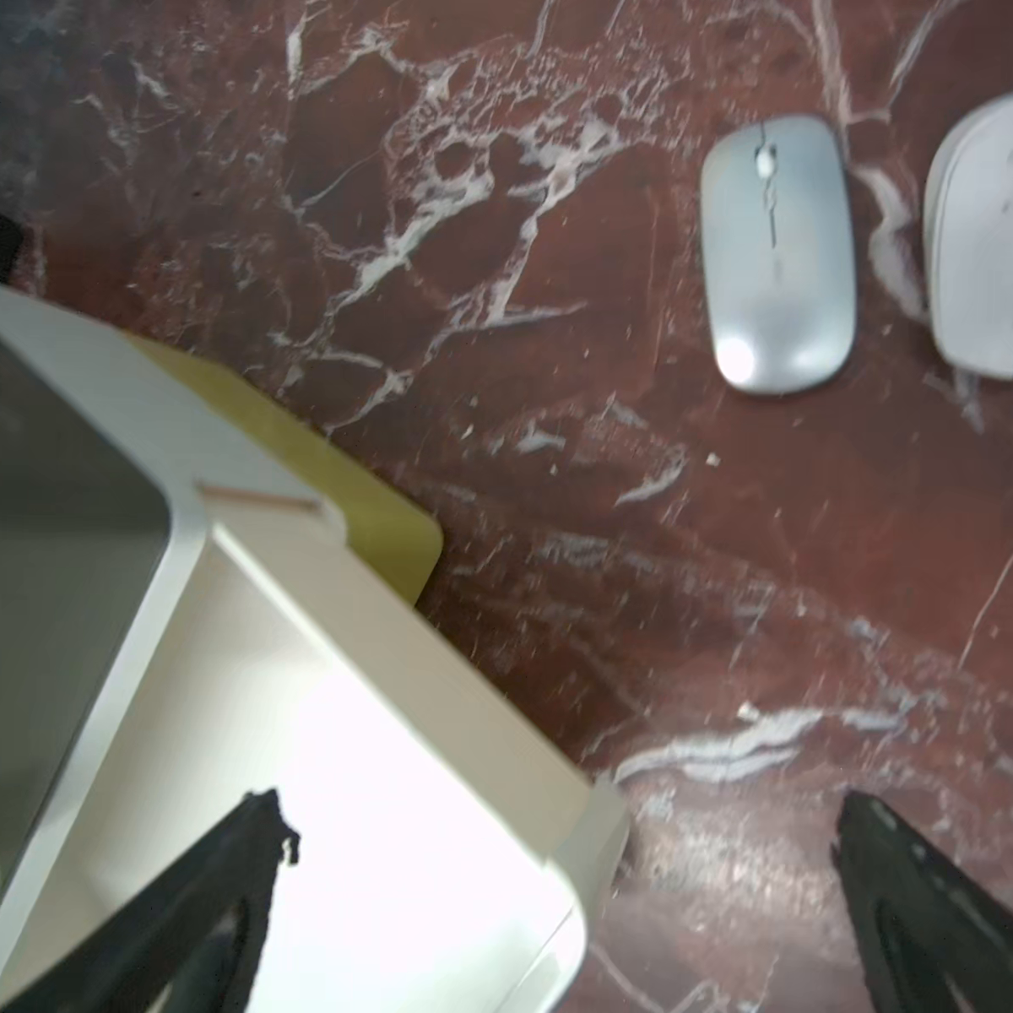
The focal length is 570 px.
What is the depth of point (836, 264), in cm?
22.2
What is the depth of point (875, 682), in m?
0.222
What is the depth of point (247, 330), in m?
0.358
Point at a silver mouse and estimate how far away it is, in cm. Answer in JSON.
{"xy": [774, 205], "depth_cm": 22.9}
